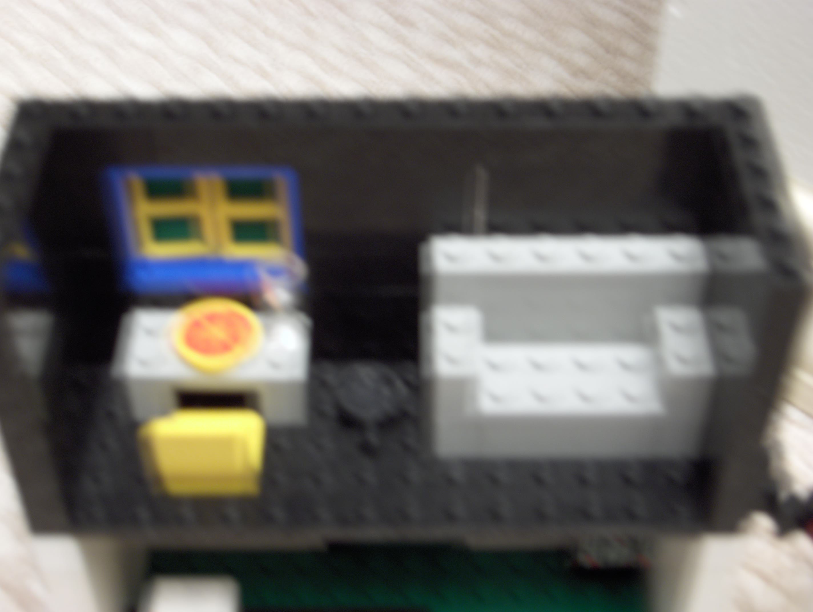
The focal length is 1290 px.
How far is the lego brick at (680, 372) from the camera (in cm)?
23.4
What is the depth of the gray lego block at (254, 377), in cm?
24.6
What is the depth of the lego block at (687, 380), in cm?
23.4
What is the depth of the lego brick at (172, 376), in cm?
24.6
